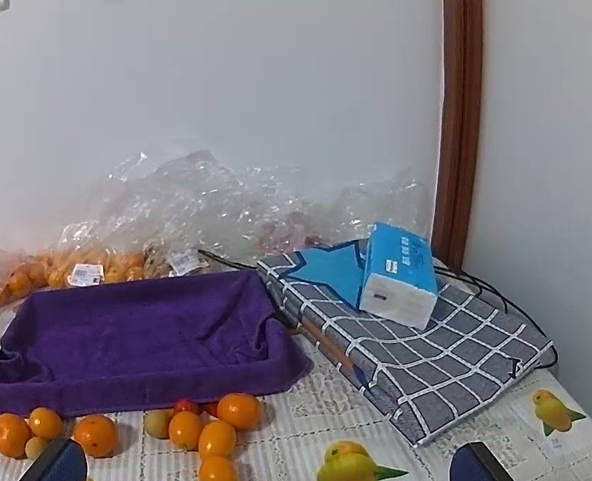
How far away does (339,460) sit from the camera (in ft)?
1.107

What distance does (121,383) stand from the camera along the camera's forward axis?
374 mm

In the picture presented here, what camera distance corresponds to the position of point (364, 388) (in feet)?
1.348

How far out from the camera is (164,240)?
651 millimetres

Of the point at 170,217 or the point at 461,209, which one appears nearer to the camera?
the point at 170,217

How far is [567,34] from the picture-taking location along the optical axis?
47.3 centimetres

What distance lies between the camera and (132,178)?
66.8cm

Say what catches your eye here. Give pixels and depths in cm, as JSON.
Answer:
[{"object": "tissue box", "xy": [400, 278], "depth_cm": 49.1}]

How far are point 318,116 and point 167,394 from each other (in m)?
0.515

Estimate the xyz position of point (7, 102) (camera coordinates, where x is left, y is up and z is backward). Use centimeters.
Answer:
(46.3, 25.2, -57.4)

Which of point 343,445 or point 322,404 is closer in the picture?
point 343,445

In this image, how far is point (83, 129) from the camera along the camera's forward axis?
0.628m

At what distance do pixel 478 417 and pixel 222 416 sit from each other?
0.840 ft

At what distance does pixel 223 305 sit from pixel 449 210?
485 millimetres

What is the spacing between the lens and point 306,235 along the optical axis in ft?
2.246

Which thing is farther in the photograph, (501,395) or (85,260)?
(85,260)

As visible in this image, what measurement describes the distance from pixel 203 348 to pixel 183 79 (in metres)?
0.428

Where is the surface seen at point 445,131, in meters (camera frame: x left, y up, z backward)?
(-0.277, 0.211, -0.760)
